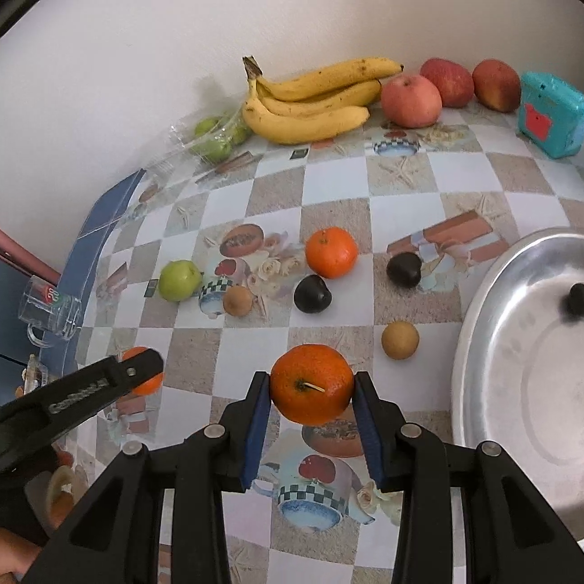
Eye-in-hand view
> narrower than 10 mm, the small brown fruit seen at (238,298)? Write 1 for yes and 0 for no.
0
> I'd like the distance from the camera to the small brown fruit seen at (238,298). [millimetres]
224 mm
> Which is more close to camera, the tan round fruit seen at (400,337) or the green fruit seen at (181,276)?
the tan round fruit
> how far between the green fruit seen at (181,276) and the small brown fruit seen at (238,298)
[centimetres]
7 cm
